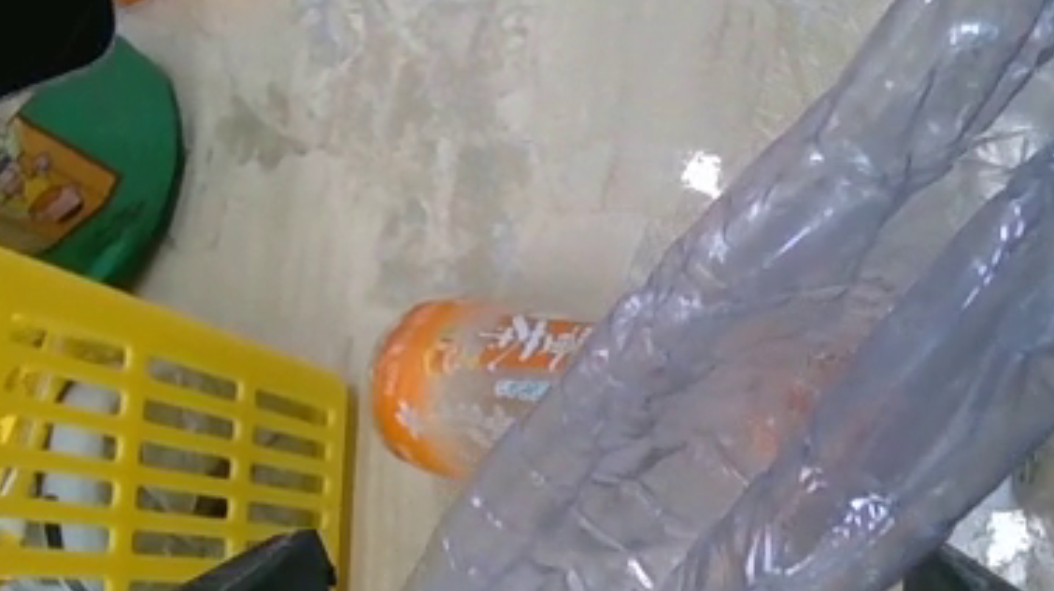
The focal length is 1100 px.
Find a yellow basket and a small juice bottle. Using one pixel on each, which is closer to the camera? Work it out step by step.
Yellow basket: at (9, 449), depth ≈ 32.4 cm
Small juice bottle: at (463, 365), depth ≈ 36.3 cm
Compare the depths: 32.4 < 36.3
Closer to the camera: yellow basket
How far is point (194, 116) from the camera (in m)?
0.56
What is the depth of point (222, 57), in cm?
55.9
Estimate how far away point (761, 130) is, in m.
0.39
